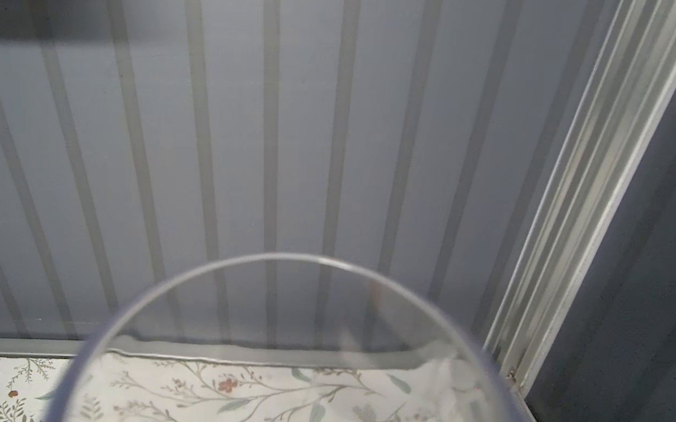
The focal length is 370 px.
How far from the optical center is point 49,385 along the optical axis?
0.967ft

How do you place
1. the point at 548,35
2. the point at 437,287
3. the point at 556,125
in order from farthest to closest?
the point at 437,287
the point at 556,125
the point at 548,35

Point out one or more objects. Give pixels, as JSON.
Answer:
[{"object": "wine glass", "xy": [286, 354]}]

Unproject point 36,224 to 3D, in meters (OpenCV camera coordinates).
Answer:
(-0.288, 0.011, 0.309)

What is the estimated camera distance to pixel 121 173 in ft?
0.983

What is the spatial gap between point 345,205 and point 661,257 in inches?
8.75

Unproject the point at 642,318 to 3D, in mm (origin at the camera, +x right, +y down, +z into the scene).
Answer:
(215, 74, 298)

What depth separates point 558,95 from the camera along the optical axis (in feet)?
1.052

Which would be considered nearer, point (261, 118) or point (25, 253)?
point (261, 118)

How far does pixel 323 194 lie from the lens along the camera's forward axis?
0.331 metres

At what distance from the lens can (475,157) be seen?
33.4 cm

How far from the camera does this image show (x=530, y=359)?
0.396 metres

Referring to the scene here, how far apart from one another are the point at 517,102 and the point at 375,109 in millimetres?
110

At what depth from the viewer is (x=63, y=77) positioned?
26.4cm

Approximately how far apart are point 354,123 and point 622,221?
217 millimetres

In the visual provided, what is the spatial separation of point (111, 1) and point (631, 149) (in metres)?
0.387

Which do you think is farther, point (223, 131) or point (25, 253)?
point (25, 253)

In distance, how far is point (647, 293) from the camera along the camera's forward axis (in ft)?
0.972
